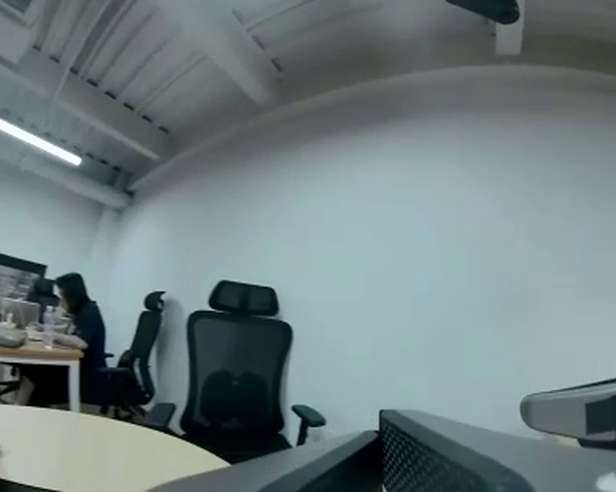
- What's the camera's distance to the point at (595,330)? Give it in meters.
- Somewhere near 0.50 m.
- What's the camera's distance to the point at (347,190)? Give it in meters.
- Somewhere near 1.36 m.
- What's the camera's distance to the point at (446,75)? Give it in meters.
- Somewhere near 1.23 m.
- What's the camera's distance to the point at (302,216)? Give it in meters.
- Somewhere near 1.47 m.
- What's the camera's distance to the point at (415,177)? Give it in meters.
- Somewhere near 1.17 m.
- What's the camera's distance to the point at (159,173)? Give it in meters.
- Somewhere near 2.90 m.
